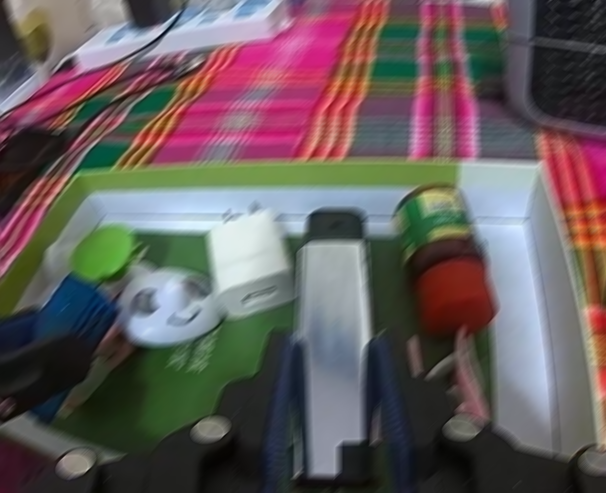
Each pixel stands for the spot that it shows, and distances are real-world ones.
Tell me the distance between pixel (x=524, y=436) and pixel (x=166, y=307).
13.8 cm.
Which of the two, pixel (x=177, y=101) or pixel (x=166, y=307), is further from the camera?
Pixel (x=177, y=101).
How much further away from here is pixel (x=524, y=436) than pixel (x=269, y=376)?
3.2 cm.
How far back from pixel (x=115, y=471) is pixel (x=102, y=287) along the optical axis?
10.9 cm.
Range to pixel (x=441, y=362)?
14.2 cm.
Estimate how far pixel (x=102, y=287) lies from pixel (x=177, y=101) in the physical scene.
20.4 cm.
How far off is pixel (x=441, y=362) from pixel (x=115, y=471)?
10.8 cm.
